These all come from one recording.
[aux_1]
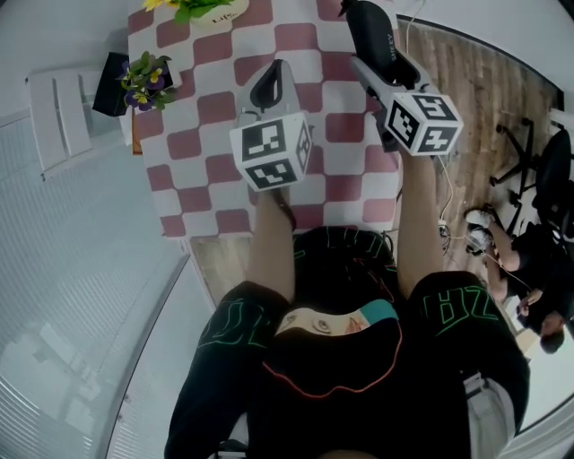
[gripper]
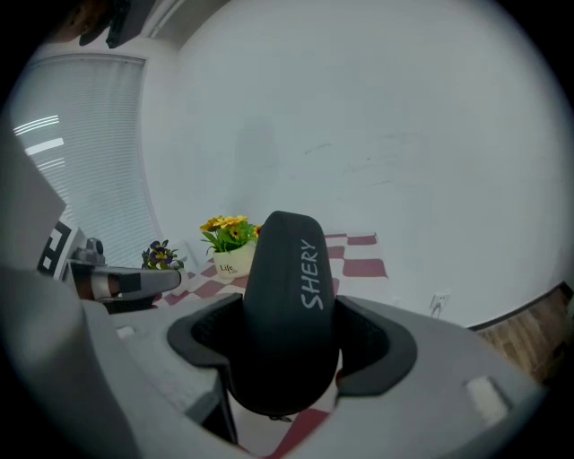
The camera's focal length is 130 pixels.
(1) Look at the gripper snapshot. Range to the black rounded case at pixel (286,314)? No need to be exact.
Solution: It's roughly 8 centimetres from the lens.
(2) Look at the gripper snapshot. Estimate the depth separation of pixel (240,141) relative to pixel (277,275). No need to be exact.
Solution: Looks like 42 centimetres.
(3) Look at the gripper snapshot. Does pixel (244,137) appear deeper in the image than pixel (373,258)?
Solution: yes
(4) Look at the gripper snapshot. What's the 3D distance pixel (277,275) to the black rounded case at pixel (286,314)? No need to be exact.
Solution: They're about 3 centimetres apart.
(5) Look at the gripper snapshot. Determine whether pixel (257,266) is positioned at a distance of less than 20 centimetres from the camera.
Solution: yes
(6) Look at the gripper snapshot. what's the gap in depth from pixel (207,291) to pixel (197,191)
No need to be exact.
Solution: 44 centimetres behind.
